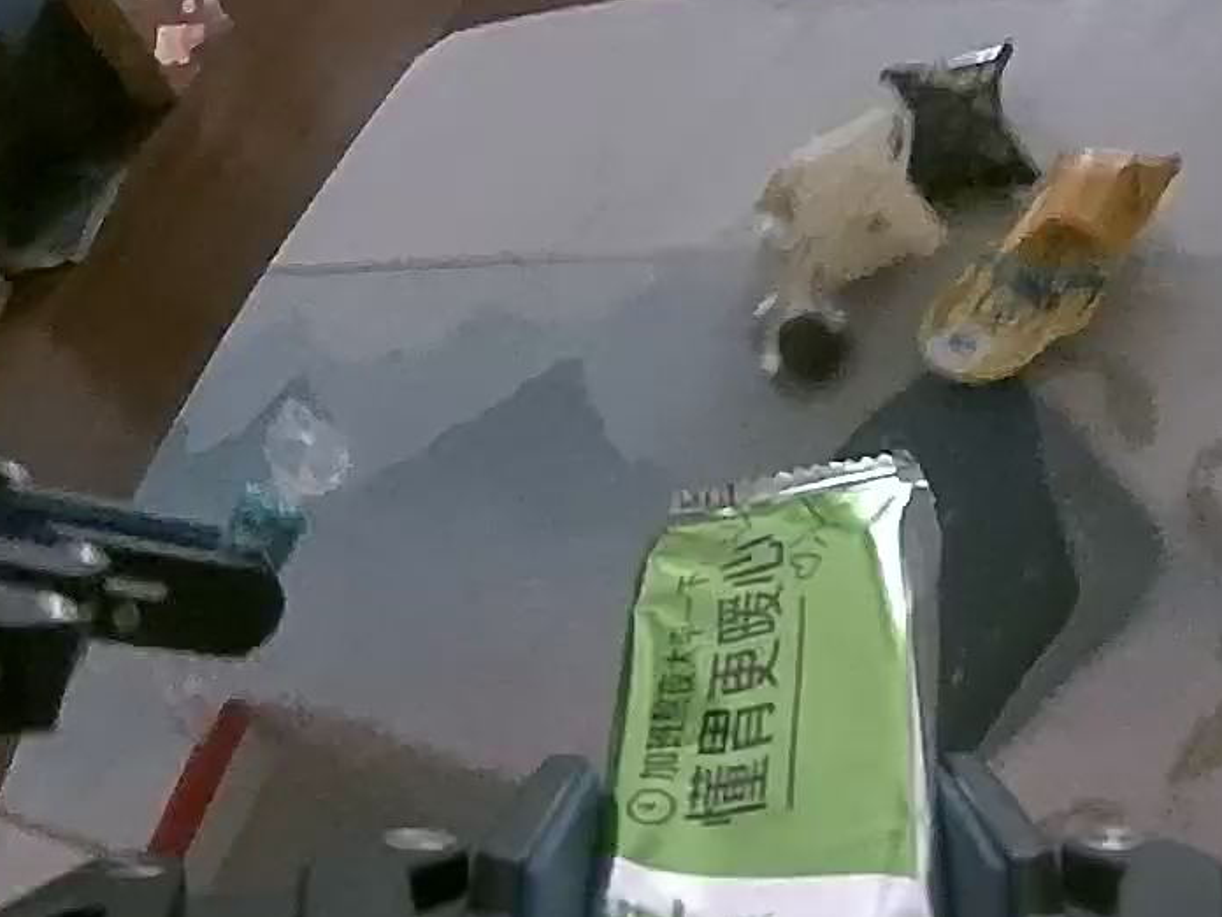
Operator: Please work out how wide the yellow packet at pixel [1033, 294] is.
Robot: 4.1cm
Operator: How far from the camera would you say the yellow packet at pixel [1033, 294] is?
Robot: 46.9cm
